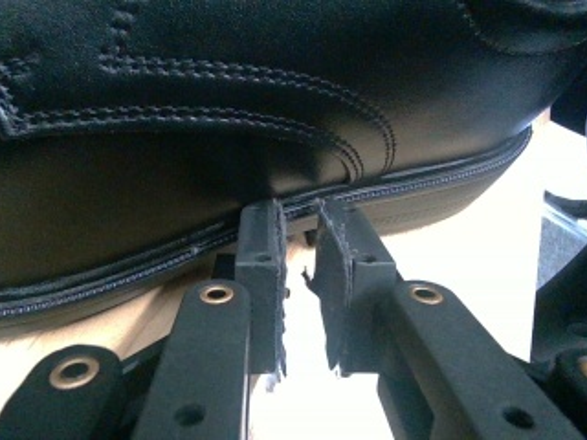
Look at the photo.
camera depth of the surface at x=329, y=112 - 8.9 centimeters
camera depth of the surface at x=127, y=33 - 7.4 centimeters
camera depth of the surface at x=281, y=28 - 8.2 centimeters
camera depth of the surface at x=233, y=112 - 7.8 centimeters
